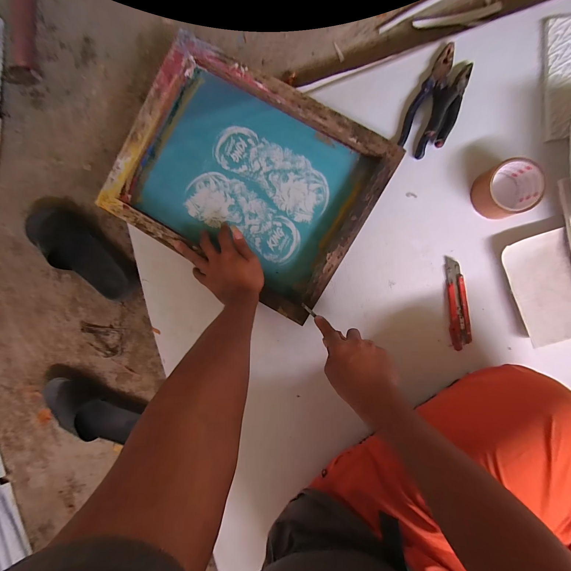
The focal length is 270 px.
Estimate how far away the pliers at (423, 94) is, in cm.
48.2
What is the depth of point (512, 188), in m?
0.435
